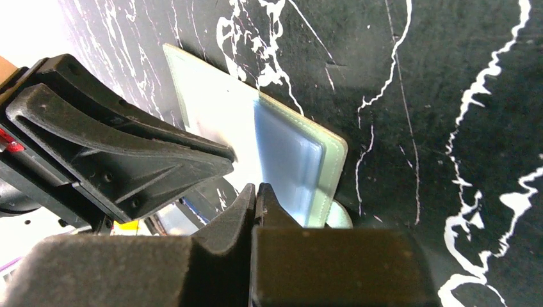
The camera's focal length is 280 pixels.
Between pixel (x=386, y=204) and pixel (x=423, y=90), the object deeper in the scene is pixel (x=386, y=204).
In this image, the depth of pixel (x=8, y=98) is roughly 13.1 cm.
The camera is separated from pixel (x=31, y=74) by 14.6 cm.
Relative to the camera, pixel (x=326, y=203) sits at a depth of 15.6 cm.
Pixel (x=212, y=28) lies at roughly 16.0 cm from the camera.
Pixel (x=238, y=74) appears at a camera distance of 16.4 cm.
